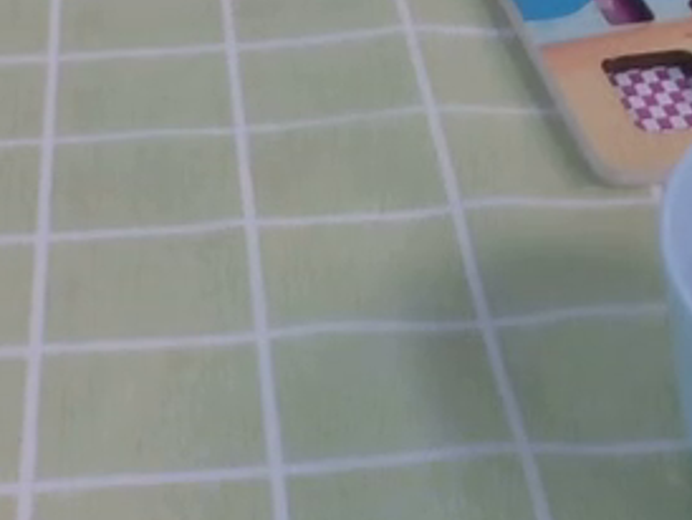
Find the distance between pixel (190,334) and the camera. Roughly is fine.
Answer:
33 centimetres, roughly.
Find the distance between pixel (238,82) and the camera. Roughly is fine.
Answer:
41 centimetres, roughly.
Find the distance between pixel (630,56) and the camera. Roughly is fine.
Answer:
41 centimetres, roughly.
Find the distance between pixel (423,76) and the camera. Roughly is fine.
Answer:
41 centimetres, roughly.
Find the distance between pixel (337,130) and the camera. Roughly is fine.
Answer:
39 centimetres, roughly.
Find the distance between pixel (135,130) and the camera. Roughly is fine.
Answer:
39 centimetres, roughly.
